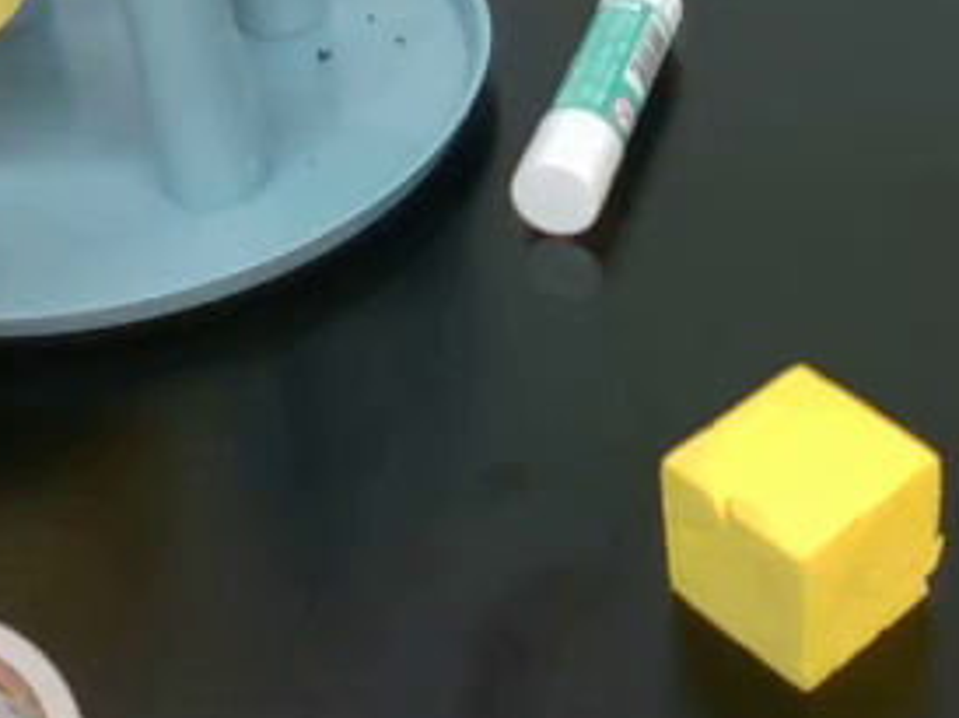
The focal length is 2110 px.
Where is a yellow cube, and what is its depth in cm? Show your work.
Pixel: (799, 502)
Endpoints: (696, 436), (912, 609)
Apparent size = √((912 - 696)² + (609 - 436)²) = 277 px
Physical size ≈ 5.4 cm
Distance = focal length · physical size / apparent size = 2110 · 5.4 / 277 = 41.1 cm
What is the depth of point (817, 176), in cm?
51.0
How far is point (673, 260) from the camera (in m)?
0.488
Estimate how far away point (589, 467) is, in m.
0.437
